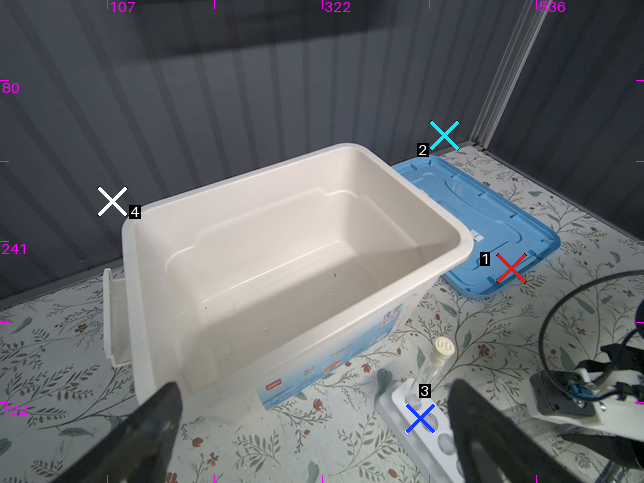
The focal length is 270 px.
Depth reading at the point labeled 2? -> about 743 mm
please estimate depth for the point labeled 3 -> about 290 mm
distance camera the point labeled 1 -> about 472 mm
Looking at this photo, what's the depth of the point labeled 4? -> about 440 mm
